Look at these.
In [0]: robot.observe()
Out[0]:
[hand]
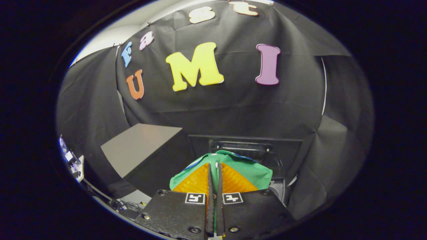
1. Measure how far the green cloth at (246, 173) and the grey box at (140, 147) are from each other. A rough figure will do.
35 centimeters
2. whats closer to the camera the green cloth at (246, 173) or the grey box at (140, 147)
The green cloth
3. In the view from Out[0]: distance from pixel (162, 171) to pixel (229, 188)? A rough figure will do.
32 centimeters
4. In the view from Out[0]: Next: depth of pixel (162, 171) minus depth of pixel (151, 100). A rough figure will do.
-47 centimeters
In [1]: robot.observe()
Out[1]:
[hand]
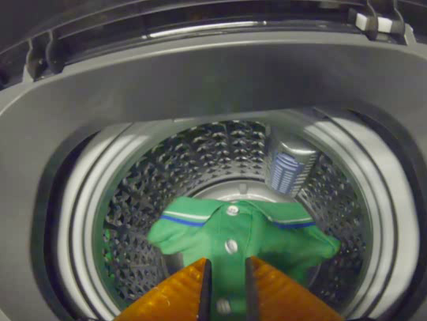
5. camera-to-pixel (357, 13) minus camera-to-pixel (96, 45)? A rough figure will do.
-3 centimeters
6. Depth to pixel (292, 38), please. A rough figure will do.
11 centimeters
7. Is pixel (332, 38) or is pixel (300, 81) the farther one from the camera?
Pixel (300, 81)
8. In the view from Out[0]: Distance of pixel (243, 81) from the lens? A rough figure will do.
55 centimeters
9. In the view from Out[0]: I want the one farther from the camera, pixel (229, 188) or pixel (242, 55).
Pixel (242, 55)
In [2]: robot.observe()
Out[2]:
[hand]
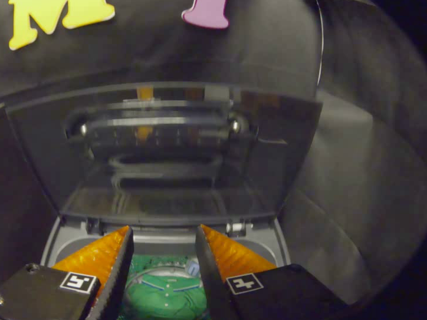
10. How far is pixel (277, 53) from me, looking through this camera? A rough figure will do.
46 centimeters
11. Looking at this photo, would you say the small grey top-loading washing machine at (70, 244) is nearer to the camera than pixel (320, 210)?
Yes
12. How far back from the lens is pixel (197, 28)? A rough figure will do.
41 centimeters
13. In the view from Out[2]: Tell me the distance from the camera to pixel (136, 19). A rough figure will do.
33 centimeters
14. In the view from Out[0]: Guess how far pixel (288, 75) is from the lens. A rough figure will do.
45 centimeters
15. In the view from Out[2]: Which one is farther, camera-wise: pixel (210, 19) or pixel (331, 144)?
Pixel (331, 144)
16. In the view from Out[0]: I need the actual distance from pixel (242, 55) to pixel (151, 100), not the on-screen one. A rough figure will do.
77 centimeters
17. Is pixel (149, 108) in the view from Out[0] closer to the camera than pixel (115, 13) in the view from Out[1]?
No
